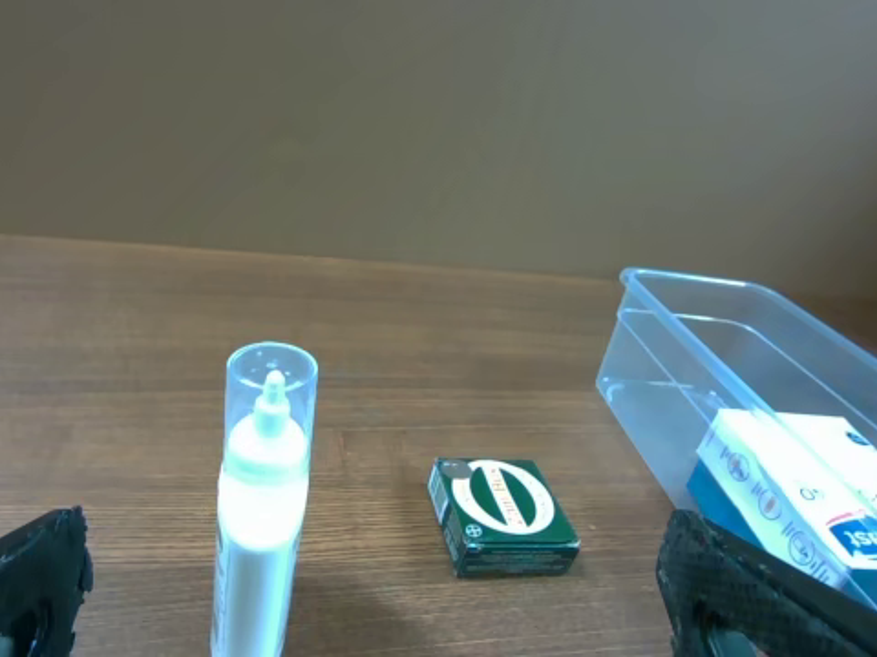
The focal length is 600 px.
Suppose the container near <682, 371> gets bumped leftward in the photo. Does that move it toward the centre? yes
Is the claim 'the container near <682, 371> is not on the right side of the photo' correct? no
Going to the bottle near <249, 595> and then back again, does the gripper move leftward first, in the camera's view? yes
